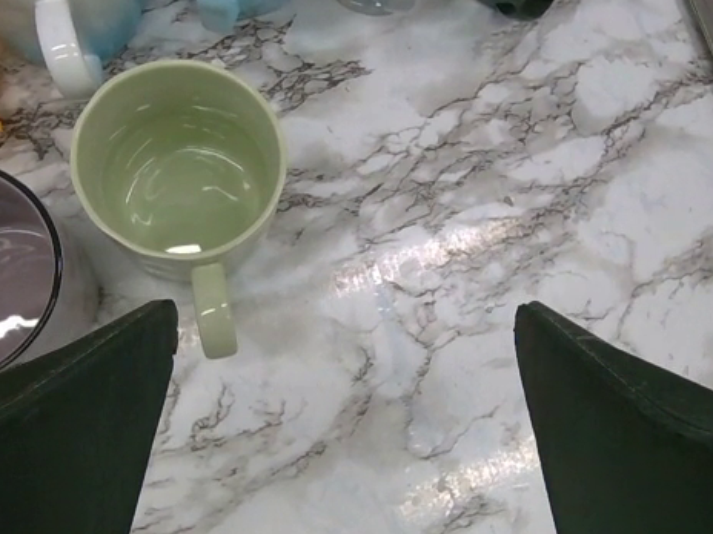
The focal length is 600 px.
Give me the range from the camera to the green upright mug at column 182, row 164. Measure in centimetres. About 33.2 cm from the camera.
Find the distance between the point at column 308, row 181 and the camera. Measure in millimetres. Its depth is about 349 mm.
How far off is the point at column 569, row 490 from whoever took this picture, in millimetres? About 113 mm.
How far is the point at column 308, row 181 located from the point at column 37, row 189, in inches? About 5.7 in, straight-line.
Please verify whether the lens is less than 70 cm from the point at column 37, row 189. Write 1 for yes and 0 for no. 1
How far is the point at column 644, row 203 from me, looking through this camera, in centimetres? Roughly 39.1 cm from the viewpoint.
